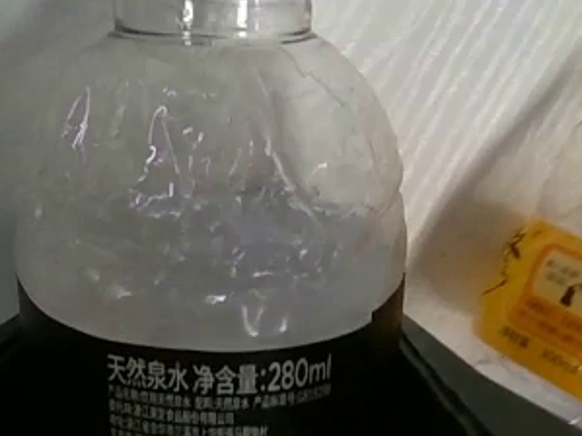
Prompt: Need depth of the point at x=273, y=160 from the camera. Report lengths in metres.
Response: 0.09 m

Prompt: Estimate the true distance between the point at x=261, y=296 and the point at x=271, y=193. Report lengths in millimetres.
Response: 13 mm

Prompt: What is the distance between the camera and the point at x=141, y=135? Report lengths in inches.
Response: 4 in

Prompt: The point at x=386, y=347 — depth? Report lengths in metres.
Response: 0.11 m

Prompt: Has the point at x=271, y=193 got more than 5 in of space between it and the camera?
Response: no

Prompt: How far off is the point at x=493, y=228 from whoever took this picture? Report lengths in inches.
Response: 7 in

